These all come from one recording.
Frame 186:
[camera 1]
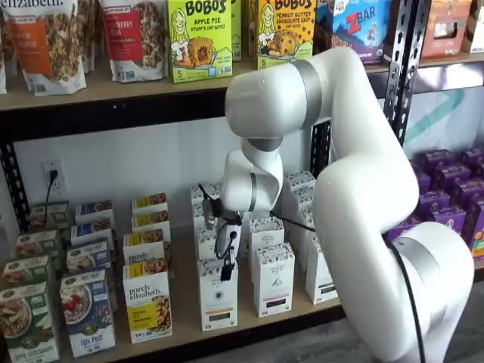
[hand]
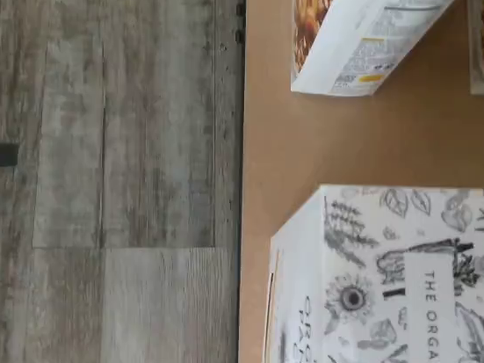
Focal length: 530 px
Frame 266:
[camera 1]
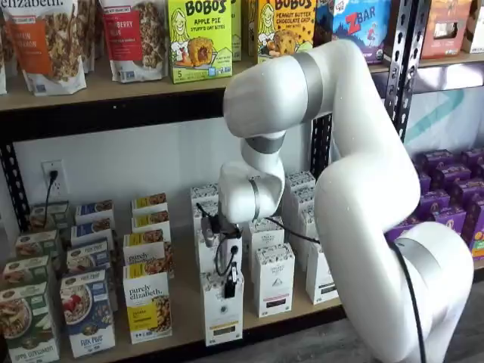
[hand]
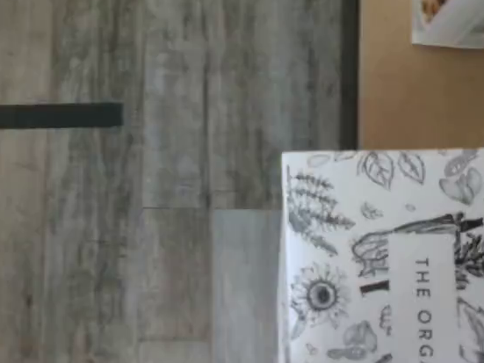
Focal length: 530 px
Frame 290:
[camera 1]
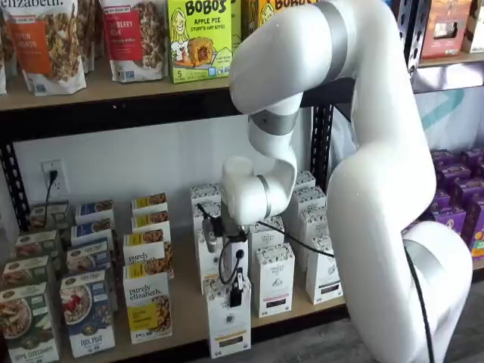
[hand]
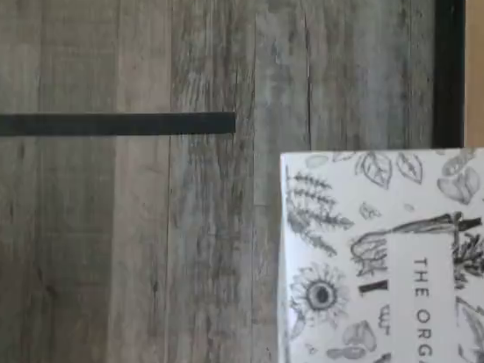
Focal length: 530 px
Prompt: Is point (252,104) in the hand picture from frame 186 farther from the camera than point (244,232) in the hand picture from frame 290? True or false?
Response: False

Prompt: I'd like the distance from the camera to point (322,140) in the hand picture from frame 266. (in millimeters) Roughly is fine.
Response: 407 mm

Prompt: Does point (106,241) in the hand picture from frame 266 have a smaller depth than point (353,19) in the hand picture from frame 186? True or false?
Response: False

